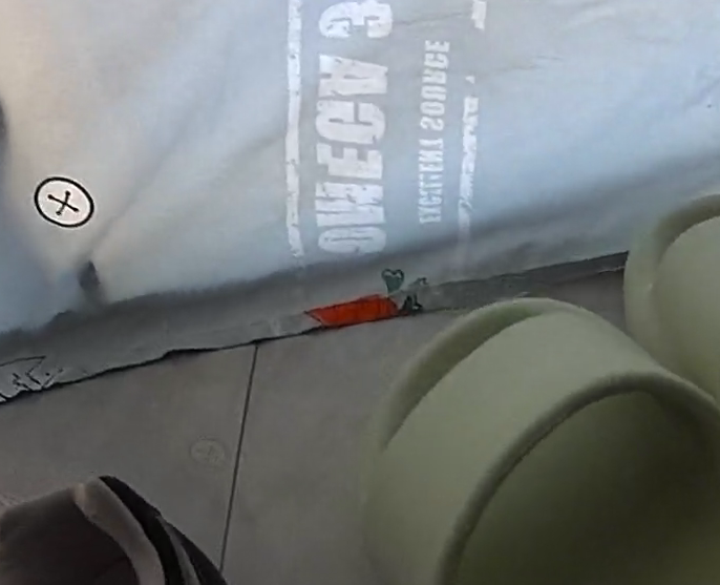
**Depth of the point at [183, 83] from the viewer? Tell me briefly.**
Close to 322 millimeters.

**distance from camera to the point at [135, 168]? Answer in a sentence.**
It's about 347 millimeters away.

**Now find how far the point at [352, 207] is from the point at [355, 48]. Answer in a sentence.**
I get 75 millimeters.

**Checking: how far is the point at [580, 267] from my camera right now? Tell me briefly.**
Approximately 353 millimeters.

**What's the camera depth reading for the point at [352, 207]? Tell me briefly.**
Approximately 356 millimeters.

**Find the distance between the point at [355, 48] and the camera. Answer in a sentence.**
The depth is 315 millimeters.

